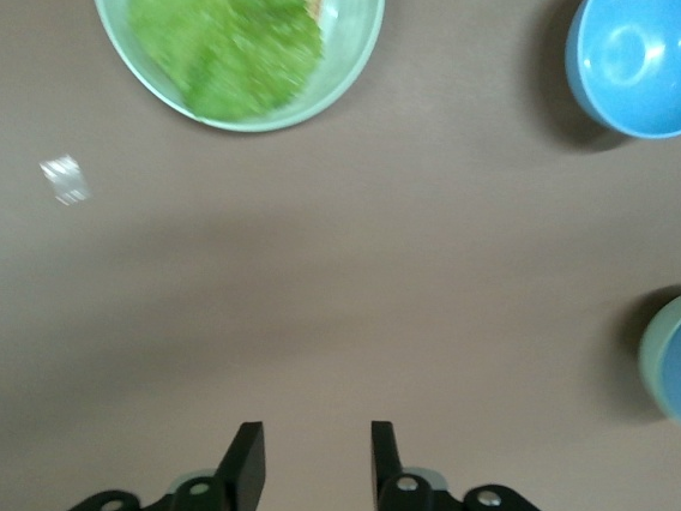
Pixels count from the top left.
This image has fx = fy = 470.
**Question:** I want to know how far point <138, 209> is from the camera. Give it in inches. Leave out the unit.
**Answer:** 14.8

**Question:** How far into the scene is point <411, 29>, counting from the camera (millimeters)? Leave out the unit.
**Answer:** 363

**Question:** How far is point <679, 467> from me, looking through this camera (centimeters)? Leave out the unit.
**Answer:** 47.1

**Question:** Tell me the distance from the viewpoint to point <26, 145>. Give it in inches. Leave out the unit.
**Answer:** 14.2

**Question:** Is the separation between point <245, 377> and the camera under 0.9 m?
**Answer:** Yes.

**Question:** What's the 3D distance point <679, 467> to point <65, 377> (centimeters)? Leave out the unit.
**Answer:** 60.9

